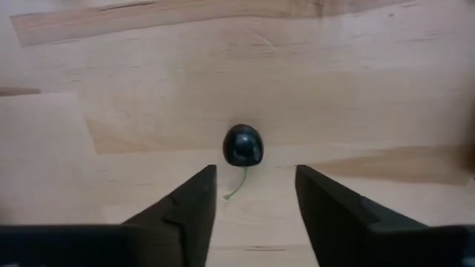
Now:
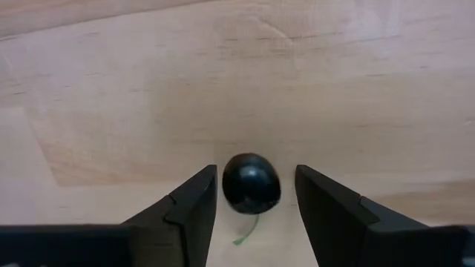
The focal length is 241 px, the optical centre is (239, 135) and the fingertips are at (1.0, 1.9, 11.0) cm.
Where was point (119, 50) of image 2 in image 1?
[151, 51]
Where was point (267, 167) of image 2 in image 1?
[256, 135]
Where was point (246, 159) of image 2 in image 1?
[241, 128]
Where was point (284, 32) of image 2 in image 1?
[270, 41]
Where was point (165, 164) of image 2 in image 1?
[181, 136]
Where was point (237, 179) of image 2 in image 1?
[233, 142]
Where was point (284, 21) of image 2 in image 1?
[270, 33]
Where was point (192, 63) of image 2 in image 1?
[205, 61]
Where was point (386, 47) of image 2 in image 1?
[341, 52]
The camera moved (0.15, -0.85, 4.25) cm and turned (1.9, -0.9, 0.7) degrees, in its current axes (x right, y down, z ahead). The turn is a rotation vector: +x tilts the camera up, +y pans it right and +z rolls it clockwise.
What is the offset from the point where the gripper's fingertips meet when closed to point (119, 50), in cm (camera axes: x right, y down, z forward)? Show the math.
Match in image 1: (151, 51)
Lens distortion: small
With the camera's turn undone = (151, 51) rotated by (-1.9, 0.9, -0.7) degrees = (155, 61)
Shift in x = 155 - 119 = 36 px
Pixels from centre = 155 - 239 = -84 px
Depth = (focal length × move right - pixels from centre × move ahead) / shift = (241 × 0.15 - (-84) × 4.25) / 36 = (36.15 - (-357)) / 36 = 393.15 / 36 = 10.9 cm
Right of the camera = (x - centre x) × depth / focal length = (119 - 239) × 10.9 / 241 = -5.4 cm
Down from the camera = (y - centre y) × depth / focal length = (50 - 135) × 10.9 / 241 = -3.8 cm
From the fingertips = (right, down, depth) - fingertips = (-5.4, -3.8, 10.9) - (1.0, 1.9, 11.0) = (-6.4, -5.7, -0.1) cm
Between the fingers? no
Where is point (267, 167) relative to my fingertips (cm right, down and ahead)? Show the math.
Match in image 1: (256, 135)
Lens distortion: small, but there's too little parallax to triangulate reliably
Estimated depth ≈ 10.4 cm
Right of the camera = (x - centre x) × depth / focal length = (267 - 239) × 10.4 / 241 = 1.2 cm
Down from the camera = (y - centre y) × depth / focal length = (167 - 135) × 10.4 / 241 = 1.4 cm
From the fingertips = (right, down, depth) - fingertips = (1.2, 1.4, 10.4) - (1.0, 1.9, 11.0) = (0.2, -0.5, -0.6) cm
Between the fingers? yes
